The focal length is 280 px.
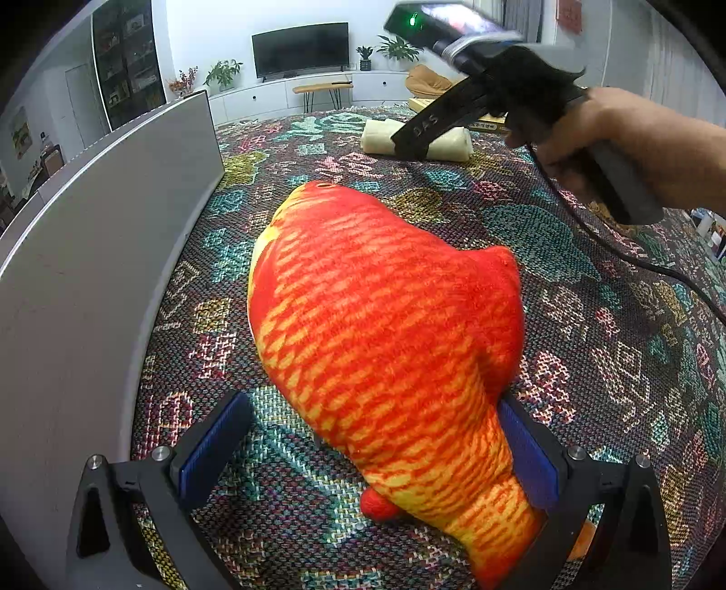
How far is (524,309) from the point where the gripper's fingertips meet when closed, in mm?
96

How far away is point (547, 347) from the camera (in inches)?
4.89

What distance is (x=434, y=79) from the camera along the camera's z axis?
1.459 meters

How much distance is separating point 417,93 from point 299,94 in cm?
112.8

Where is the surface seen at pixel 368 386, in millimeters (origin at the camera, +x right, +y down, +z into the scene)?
(0, 19, 70)

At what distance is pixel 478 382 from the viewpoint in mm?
77

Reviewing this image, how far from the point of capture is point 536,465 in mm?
63

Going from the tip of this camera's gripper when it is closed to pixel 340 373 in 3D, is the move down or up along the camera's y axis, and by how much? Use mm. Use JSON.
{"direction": "up", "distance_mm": 19}

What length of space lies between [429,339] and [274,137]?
0.361 meters

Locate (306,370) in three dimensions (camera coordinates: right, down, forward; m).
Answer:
(-0.017, 0.016, 0.075)

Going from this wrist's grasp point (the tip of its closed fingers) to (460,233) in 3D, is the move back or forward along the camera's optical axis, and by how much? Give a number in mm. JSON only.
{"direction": "forward", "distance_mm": 45}

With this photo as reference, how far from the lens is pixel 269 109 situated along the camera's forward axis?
1.918 metres

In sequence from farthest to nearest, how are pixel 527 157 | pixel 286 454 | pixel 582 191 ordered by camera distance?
pixel 527 157, pixel 582 191, pixel 286 454

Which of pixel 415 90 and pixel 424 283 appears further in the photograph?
pixel 415 90

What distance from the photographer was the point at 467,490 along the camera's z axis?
0.215 feet

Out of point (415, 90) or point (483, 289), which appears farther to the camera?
point (415, 90)

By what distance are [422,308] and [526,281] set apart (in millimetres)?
113

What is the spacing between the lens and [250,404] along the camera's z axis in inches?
4.13

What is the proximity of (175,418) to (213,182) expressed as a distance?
8.54 inches

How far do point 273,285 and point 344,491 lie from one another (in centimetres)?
7.8

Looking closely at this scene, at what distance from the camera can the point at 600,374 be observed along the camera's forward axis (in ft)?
0.370

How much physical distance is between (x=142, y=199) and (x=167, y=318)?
0.075m

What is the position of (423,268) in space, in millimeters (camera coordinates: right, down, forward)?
(17, -13, 82)

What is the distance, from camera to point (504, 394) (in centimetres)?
9.3

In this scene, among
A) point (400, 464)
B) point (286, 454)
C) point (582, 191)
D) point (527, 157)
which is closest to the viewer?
point (400, 464)

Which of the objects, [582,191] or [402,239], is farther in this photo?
[582,191]

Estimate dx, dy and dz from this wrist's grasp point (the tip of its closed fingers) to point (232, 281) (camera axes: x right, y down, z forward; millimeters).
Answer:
(-79, -53, 20)
